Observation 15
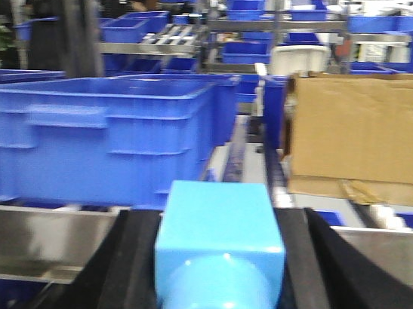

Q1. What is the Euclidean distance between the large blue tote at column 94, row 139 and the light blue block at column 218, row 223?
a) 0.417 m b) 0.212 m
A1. a

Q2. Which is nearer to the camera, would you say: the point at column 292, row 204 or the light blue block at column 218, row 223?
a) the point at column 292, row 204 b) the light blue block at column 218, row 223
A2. b

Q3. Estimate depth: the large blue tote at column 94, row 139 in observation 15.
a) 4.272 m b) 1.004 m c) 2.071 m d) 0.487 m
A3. d

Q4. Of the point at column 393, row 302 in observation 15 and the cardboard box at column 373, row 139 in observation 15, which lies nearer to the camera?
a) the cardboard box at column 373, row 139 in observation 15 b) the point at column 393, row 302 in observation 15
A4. b

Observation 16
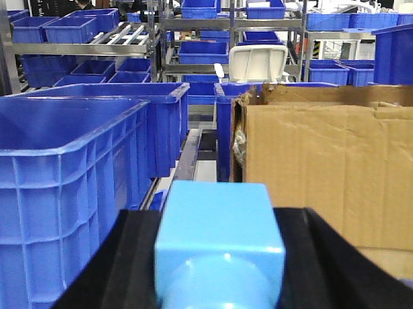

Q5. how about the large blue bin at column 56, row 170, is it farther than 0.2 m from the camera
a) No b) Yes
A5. b

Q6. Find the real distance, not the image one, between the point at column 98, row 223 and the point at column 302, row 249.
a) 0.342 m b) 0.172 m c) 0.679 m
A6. a

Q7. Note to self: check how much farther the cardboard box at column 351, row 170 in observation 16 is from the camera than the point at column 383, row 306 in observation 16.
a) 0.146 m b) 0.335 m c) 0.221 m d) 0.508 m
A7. b

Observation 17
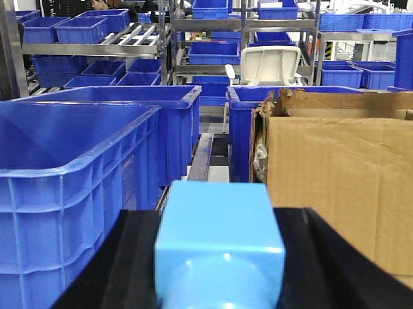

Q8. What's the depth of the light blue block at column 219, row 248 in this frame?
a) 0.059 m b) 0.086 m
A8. b

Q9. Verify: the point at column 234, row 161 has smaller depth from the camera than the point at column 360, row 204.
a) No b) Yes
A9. a

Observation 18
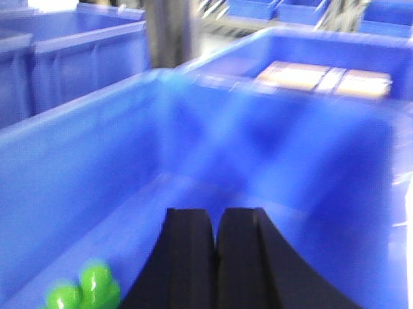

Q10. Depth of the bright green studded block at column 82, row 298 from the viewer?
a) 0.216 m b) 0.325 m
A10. b

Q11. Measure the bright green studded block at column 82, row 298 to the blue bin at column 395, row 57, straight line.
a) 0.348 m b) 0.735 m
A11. b

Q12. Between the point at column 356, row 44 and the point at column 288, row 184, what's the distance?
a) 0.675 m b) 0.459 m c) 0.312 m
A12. b

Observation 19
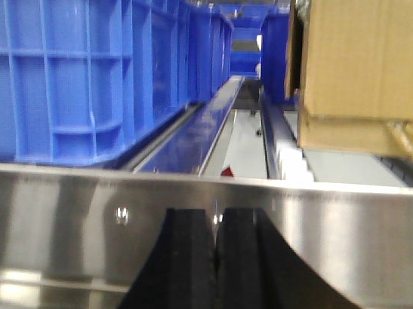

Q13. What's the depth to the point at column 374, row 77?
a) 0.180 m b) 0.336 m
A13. b

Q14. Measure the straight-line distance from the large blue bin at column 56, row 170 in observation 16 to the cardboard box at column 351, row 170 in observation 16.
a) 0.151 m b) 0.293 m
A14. b

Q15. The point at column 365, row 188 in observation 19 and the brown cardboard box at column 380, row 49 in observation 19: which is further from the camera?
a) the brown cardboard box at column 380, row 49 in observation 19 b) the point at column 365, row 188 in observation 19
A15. a

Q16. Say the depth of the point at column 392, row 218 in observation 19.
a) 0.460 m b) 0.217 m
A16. b

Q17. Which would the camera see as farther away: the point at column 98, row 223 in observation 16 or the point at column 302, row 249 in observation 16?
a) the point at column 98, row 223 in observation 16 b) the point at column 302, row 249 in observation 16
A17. a

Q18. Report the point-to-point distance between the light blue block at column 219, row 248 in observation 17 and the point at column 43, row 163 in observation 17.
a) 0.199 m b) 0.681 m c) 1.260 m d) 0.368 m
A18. b

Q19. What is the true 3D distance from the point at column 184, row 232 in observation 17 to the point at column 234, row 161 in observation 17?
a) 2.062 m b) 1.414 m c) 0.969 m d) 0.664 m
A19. d

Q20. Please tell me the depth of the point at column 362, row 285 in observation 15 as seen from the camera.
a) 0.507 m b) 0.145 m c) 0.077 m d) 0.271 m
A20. c

